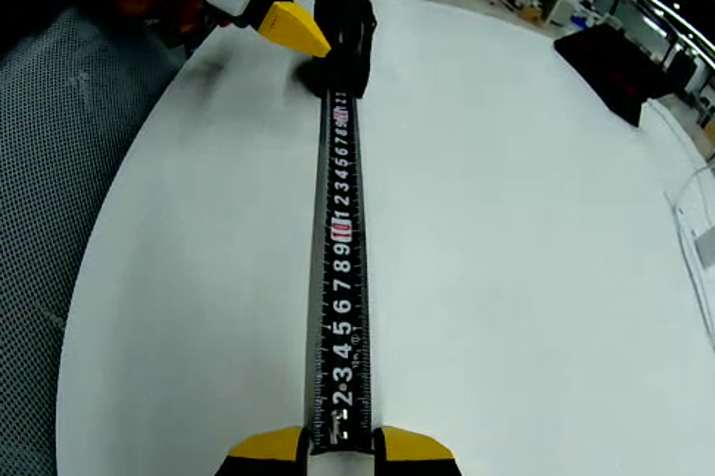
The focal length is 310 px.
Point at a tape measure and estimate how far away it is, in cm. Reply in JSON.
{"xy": [342, 344], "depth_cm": 12.8}
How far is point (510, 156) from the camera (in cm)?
20.3
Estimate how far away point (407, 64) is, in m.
0.25
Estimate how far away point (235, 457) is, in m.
0.08
